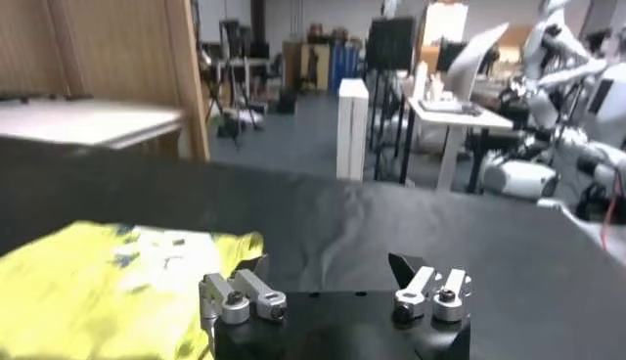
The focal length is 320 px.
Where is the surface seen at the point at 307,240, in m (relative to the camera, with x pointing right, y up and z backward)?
(-0.010, -0.081, -0.473)

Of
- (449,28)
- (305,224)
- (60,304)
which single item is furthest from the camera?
(449,28)

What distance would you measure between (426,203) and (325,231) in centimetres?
21.8

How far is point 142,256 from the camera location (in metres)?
0.37

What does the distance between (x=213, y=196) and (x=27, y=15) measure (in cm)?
204.8

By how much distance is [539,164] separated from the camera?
2.70m

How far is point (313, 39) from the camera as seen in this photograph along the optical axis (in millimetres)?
6621

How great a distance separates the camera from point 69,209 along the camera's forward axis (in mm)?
529

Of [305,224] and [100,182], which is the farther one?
[100,182]

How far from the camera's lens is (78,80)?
1642mm

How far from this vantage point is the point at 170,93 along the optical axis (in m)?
1.61

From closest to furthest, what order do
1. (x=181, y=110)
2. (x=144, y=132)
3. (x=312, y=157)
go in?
(x=144, y=132) < (x=181, y=110) < (x=312, y=157)

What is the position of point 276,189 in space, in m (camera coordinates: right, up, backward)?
(-0.075, -0.008, -0.631)

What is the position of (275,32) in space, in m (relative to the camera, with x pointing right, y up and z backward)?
(-0.810, 3.149, -6.632)

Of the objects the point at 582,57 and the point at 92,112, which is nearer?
the point at 92,112

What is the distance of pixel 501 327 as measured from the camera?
34.0 cm

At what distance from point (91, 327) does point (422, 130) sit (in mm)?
3627

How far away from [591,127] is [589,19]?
237.55 inches

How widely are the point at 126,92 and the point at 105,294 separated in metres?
1.61

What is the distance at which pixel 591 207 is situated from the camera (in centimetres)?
170.2

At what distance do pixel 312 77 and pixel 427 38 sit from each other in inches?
94.97

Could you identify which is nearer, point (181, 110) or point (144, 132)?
point (144, 132)

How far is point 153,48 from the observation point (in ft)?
5.04
